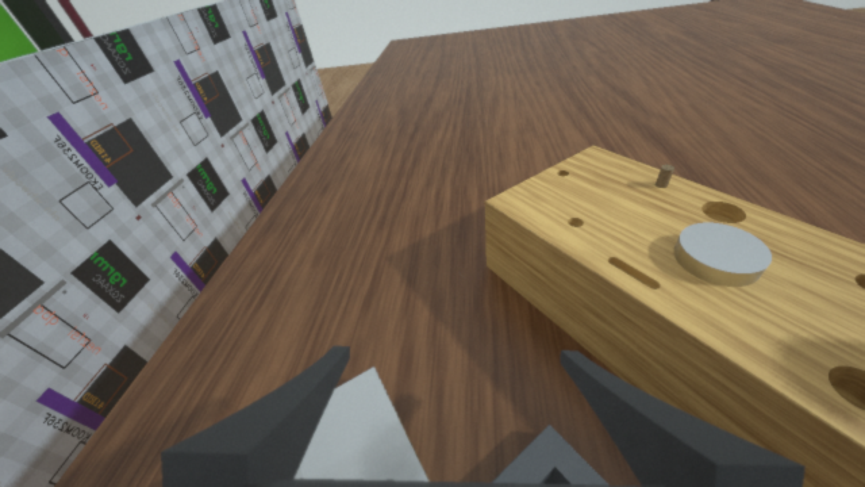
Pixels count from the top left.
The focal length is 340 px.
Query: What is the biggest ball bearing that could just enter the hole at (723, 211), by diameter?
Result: 2.1 cm
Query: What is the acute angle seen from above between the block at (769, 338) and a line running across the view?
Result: 56°
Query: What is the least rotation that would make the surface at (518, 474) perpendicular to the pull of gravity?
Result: 0°
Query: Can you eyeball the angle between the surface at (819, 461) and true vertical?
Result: 0°
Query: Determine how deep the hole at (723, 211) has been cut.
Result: 0.9 cm
